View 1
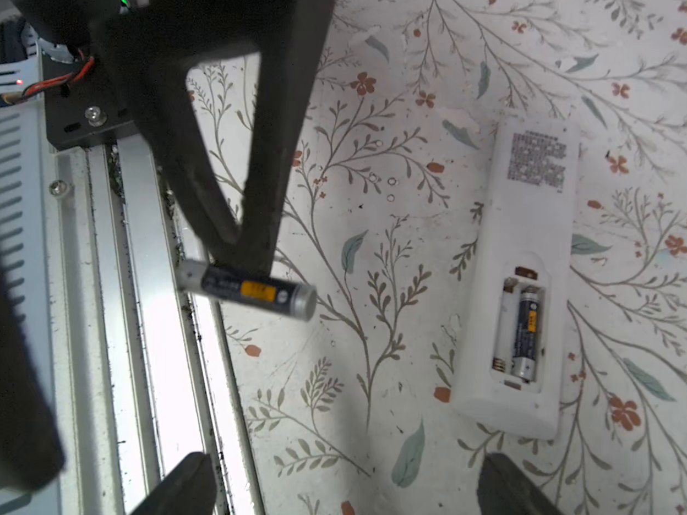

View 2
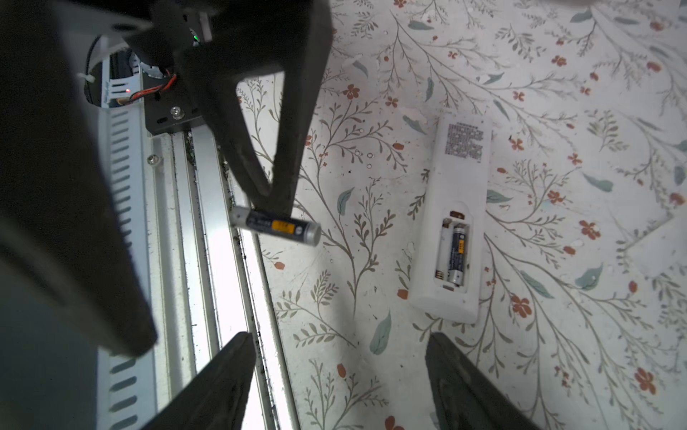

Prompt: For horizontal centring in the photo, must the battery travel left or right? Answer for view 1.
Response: left

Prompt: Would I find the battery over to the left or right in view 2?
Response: right

